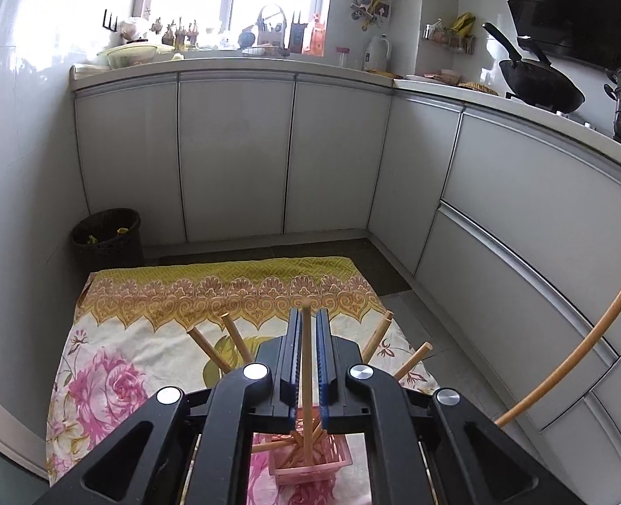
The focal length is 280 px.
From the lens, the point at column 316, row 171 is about 1068 millimeters away.
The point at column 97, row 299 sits 427 millimeters from the camera.
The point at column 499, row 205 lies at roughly 617 millimeters from the camera.
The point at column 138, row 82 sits 655 millimeters from the camera.
